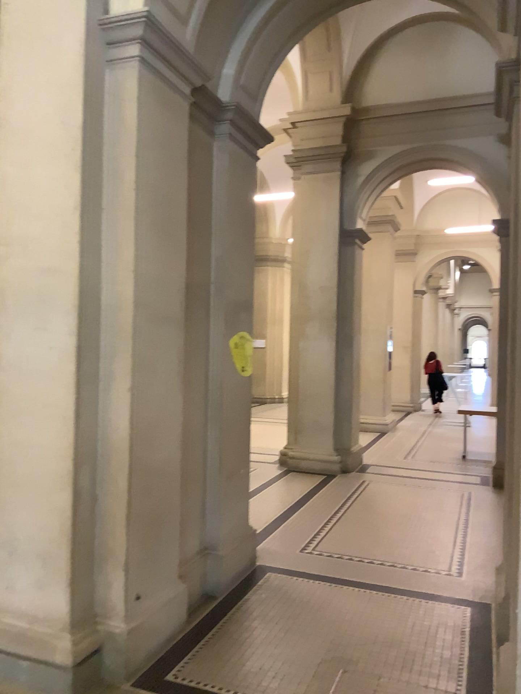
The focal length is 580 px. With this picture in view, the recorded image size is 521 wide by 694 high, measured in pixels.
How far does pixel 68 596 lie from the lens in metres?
2.70

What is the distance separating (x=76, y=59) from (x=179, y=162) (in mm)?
759

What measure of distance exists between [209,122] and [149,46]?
0.88 m

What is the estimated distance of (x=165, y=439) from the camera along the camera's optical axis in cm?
321

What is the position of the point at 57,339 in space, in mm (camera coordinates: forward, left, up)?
(2742, 959, 3)

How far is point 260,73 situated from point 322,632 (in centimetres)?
366

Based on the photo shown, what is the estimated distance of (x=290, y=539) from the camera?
4.70m

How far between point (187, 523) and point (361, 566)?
1.41 m

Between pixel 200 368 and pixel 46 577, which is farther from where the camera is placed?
pixel 200 368

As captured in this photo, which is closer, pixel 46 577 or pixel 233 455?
pixel 46 577

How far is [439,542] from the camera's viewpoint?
468 cm

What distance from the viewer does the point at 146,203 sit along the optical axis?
9.59ft

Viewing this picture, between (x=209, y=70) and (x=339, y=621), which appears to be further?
(x=209, y=70)

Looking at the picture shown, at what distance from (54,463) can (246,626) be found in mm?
1521

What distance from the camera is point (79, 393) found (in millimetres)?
2844

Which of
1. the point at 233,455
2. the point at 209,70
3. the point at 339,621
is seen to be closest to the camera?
the point at 339,621

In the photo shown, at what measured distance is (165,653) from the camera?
3.02 meters

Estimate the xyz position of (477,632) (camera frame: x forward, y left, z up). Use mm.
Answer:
(3271, -1233, -1653)

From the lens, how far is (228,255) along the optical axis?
393 centimetres

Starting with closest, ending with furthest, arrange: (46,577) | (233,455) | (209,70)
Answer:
(46,577) < (209,70) < (233,455)

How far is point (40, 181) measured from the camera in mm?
2809

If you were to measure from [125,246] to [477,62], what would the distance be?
2.65 meters

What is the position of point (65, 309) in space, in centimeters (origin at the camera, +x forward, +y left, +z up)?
(273, 92, 14)
